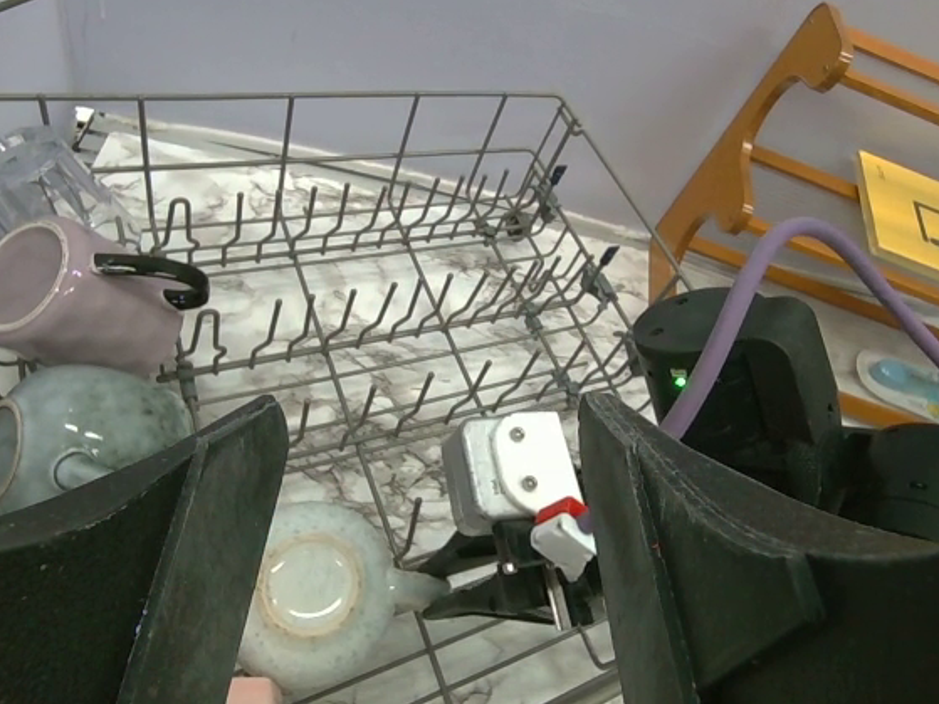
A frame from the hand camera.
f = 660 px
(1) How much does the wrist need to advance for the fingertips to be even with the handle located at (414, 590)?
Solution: 3.9 cm
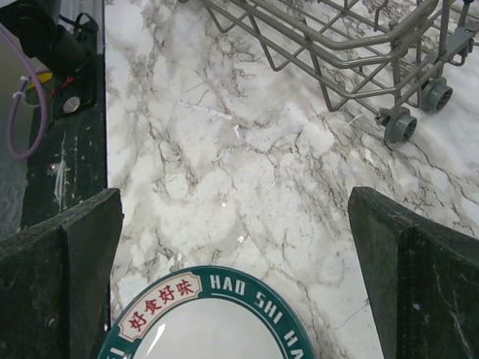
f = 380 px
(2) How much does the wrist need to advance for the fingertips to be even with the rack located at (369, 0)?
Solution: 36.2 cm
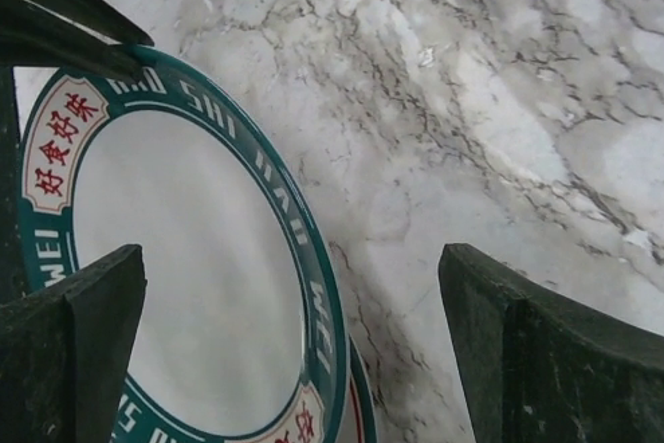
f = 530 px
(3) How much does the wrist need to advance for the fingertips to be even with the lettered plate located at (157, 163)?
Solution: 6.9 cm
